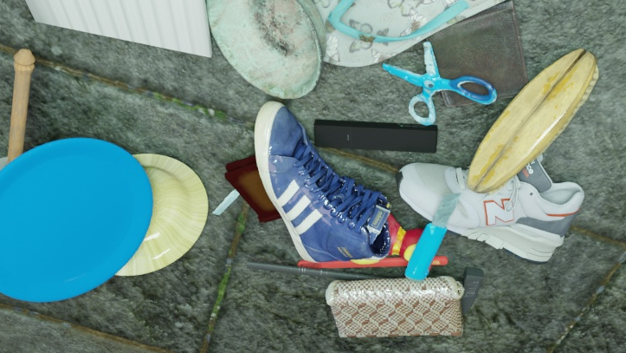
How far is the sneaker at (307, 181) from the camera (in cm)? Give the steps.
Edges: (254, 129), (390, 251)
True span across the view ≈ 21.9 cm
Span in the image = √((390 - 254)² + (251 - 129)²) = 183 px
Focal length ≈ 790 px
Distance = focal length · true span / span in the image = 790 · 21.9 / 183 = 94.5 cm
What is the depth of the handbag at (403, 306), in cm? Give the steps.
Edges: (326, 303), (461, 300)
True span across the view ≈ 18.7 cm
Span in the image = √((461 - 326)² + (303 - 300)²) = 135 px
Distance = focal length · true span / span in the image = 790 · 18.7 / 135 = 109.4 cm
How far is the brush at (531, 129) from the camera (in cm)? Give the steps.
Edges: (592, 54), (470, 189)
True span across the view ≈ 20.1 cm
Span in the image = √((592 - 470)² + (189 - 54)²) = 182 px
Distance = focal length · true span / span in the image = 790 · 20.1 / 182 = 87.2 cm
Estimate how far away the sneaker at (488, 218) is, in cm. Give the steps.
Edges: (401, 168), (568, 229)
True span across the view ≈ 21.5 cm
Span in the image = √((568 - 401)² + (229 - 168)²) = 178 px
Distance = focal length · true span / span in the image = 790 · 21.5 / 178 = 95.4 cm
